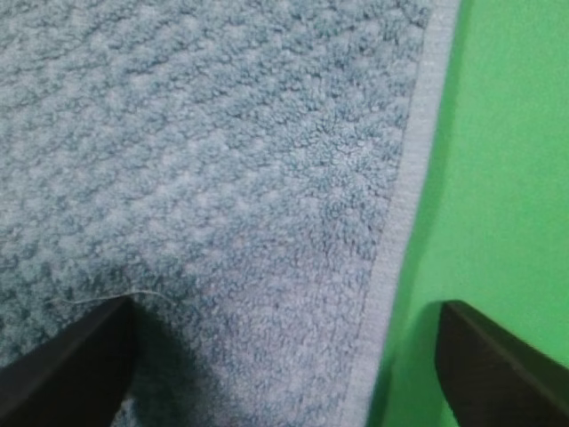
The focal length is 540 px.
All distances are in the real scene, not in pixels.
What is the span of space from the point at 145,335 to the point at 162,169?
0.126 feet

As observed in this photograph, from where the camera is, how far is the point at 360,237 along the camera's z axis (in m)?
0.123

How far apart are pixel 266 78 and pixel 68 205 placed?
0.173ft

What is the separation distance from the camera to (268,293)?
125 millimetres

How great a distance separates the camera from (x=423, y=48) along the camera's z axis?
0.121 metres

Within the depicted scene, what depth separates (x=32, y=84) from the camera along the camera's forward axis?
0.121m

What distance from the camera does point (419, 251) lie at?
12.9 centimetres

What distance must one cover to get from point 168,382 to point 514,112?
0.102 metres

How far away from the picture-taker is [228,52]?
12.1 cm

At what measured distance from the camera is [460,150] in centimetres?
12.7

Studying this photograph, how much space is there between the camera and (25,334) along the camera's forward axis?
0.411 ft

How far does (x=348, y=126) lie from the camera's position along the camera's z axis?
122mm

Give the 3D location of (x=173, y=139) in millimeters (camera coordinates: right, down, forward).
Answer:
(-23, -20, 122)

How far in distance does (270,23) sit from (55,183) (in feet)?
0.197

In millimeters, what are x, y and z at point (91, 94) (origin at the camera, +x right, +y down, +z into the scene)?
(-41, -30, 121)

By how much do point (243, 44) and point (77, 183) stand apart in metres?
0.048

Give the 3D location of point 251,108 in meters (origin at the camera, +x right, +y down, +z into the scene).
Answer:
(-0.005, -0.027, 0.122)

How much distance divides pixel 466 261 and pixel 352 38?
0.191 ft
